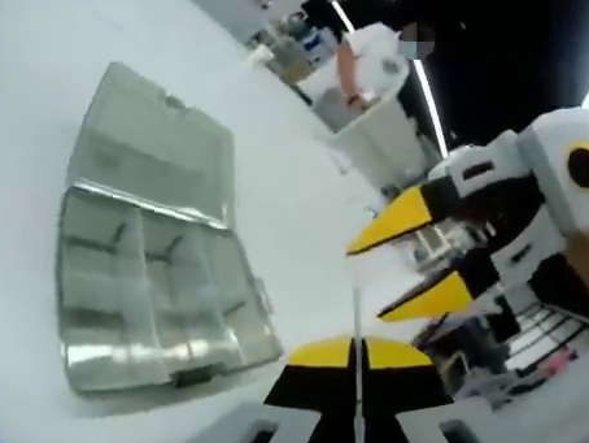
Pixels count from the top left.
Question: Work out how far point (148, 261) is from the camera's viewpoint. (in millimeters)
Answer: ~207 mm

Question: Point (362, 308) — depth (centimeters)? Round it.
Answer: ~49 cm

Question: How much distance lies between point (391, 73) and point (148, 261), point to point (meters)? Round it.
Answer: ~1.56 m

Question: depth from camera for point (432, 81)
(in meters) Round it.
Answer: ~3.80 m

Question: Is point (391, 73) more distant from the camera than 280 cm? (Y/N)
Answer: N

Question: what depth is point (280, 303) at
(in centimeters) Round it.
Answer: ~32 cm

